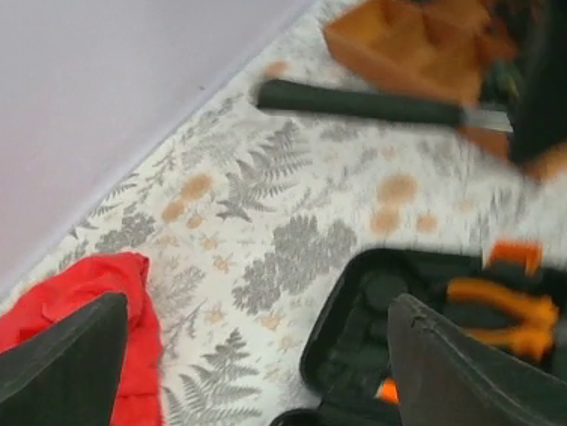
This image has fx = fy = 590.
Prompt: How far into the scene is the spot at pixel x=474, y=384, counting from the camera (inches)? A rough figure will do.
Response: 4 inches.

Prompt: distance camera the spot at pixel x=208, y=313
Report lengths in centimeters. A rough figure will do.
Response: 55 centimeters.

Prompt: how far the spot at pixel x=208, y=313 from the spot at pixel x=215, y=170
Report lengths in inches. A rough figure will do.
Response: 8 inches.

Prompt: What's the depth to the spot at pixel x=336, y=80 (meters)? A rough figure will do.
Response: 0.73 meters.

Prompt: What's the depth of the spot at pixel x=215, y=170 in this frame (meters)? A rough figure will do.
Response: 0.69 meters.

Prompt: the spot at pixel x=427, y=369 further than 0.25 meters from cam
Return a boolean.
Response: False

